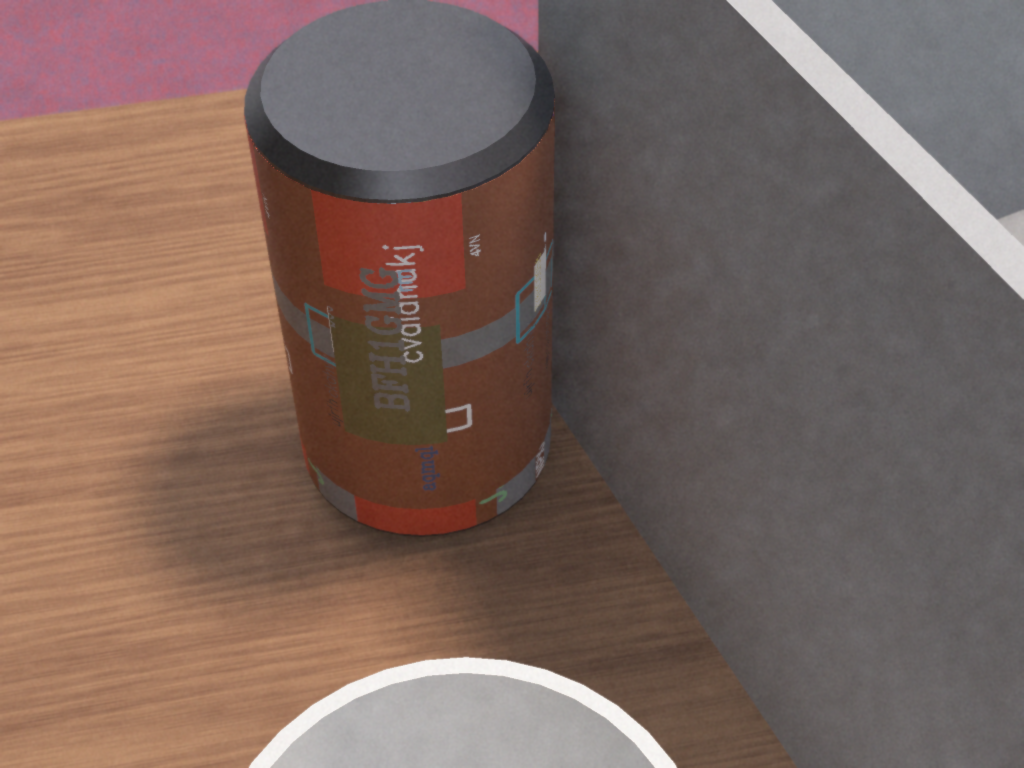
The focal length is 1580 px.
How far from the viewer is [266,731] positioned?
368 mm

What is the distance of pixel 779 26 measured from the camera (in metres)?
0.264

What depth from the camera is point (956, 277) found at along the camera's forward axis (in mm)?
234

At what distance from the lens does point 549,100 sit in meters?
0.332

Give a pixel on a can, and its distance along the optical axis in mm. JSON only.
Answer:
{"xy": [411, 257], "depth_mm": 326}

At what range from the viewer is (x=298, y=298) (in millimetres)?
349

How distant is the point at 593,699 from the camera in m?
0.266

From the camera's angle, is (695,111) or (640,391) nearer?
(695,111)

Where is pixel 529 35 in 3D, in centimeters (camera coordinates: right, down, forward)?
(2.2, -43.2, 195.6)

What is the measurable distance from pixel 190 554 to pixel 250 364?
0.066m

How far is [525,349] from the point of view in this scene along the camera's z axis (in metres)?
0.366

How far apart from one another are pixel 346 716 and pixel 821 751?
12.4cm

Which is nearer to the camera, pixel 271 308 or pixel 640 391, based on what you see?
pixel 640 391

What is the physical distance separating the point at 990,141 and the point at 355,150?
8.34 inches

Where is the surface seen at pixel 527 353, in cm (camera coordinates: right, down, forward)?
(0.4, -0.7, 36.8)

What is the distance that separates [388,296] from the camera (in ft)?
1.096

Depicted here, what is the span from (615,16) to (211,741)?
188 mm

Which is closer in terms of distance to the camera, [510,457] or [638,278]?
[638,278]
